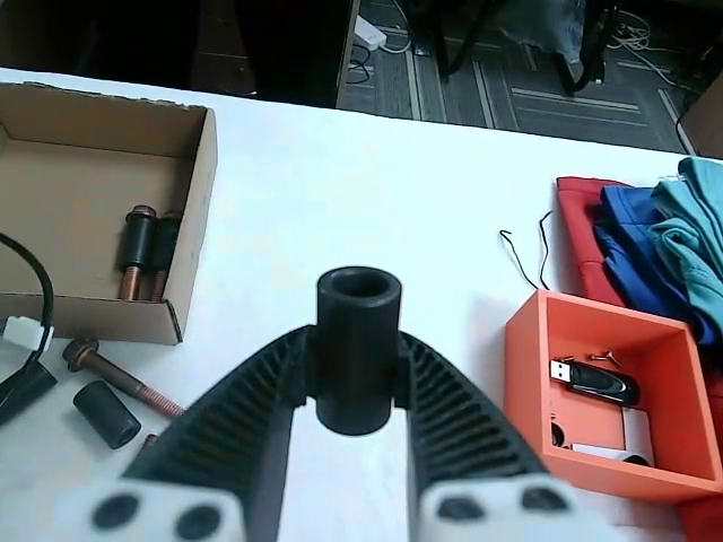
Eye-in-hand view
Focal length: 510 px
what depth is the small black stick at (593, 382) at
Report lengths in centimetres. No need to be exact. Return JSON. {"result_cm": 32}
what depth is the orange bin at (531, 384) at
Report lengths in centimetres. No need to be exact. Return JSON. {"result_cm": 28}
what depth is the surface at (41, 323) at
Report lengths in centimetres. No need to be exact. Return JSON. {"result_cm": 27}
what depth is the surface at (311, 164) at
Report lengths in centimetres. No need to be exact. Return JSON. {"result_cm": 39}
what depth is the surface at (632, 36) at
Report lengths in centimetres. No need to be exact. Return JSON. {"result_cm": 178}
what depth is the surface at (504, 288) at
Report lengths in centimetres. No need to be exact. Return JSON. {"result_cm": 36}
